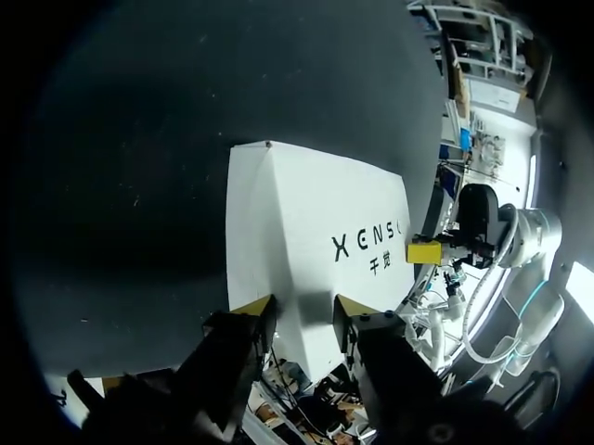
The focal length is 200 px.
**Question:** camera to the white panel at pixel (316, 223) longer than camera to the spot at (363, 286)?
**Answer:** No.

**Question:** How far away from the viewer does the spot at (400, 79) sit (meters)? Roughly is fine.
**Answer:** 0.22 meters.

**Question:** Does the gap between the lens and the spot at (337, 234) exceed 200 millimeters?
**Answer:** No.

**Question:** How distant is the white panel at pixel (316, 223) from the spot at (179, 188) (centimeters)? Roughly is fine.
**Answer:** 9 centimeters.

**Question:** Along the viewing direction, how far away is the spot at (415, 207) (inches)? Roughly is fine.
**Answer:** 18 inches.

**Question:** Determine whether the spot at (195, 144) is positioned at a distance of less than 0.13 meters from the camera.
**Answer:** Yes.

